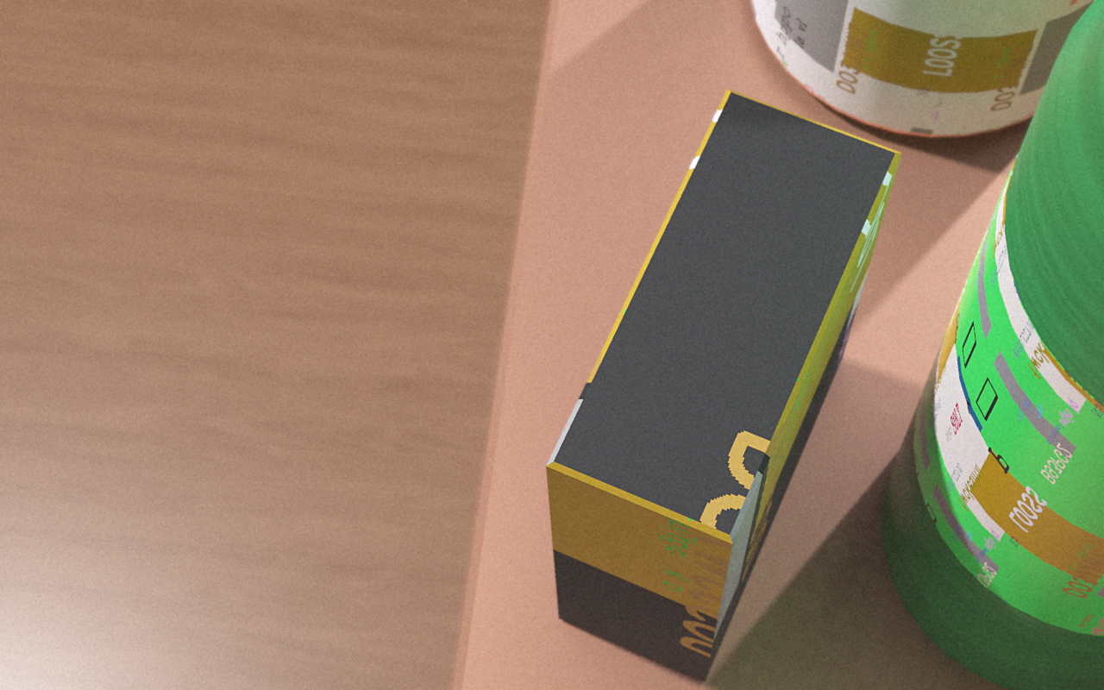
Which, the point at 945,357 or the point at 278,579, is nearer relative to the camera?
the point at 945,357

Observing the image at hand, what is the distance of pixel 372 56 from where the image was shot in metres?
1.238

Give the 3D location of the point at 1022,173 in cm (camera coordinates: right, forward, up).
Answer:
(5.7, 22.6, 2.1)

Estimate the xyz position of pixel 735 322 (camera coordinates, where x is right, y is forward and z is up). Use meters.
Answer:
(0.026, 0.270, 0.003)

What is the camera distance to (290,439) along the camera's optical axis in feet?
3.706

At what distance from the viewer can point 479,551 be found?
340mm

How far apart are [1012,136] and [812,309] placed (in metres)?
0.120

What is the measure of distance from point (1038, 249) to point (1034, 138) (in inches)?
0.51

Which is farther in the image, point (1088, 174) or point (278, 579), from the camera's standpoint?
point (278, 579)

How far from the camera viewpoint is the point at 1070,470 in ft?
0.798

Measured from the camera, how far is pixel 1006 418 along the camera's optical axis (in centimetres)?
25.0

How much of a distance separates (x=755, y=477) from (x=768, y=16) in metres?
0.138

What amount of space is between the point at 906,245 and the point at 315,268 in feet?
2.763

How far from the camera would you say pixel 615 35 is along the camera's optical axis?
38.4 centimetres

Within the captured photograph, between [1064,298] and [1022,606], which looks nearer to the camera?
[1064,298]

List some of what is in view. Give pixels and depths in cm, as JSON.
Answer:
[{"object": "box", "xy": [713, 381], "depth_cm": 26.6}]

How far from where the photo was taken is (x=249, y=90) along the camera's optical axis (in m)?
1.230

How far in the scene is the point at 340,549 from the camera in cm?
110.1
